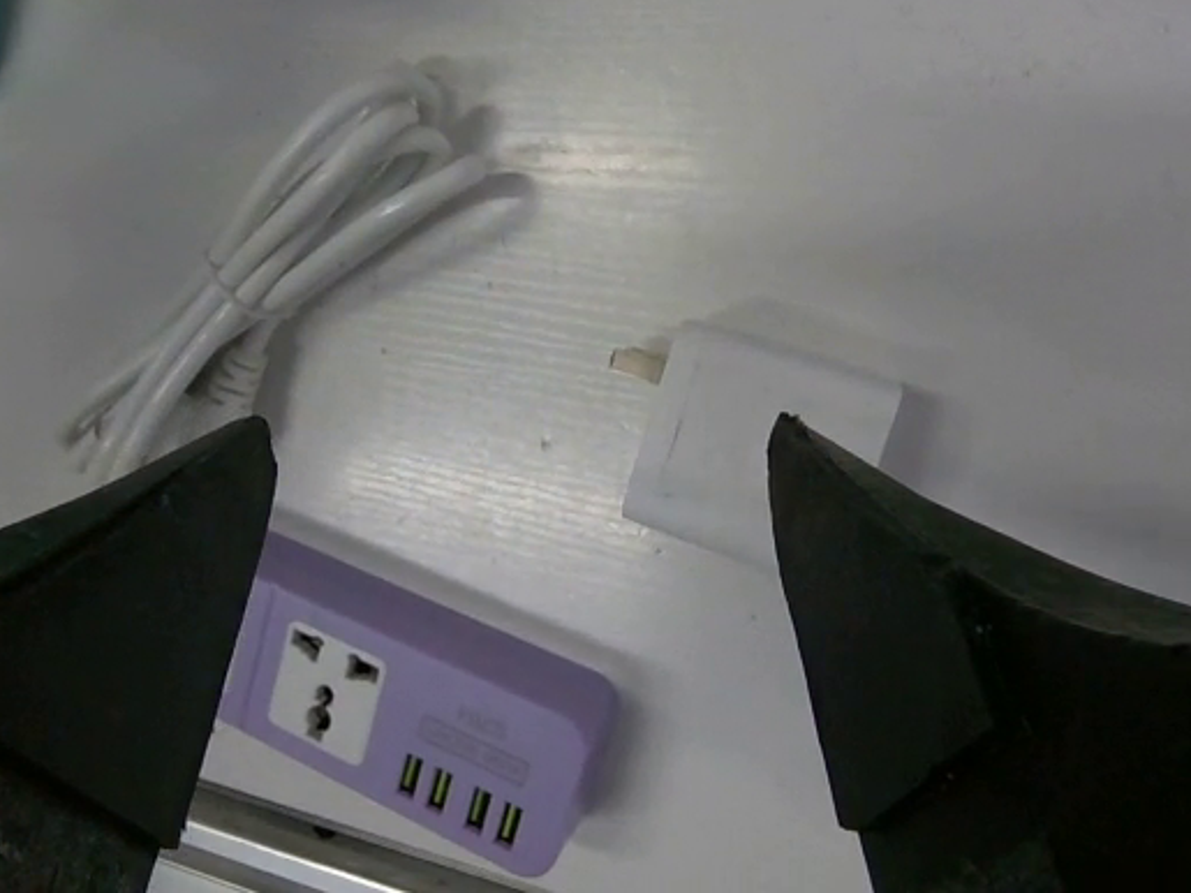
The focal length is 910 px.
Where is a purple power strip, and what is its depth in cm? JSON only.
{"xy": [461, 725], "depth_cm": 24.9}
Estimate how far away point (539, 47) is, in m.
0.269
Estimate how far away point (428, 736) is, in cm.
25.2
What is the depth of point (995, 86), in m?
0.228
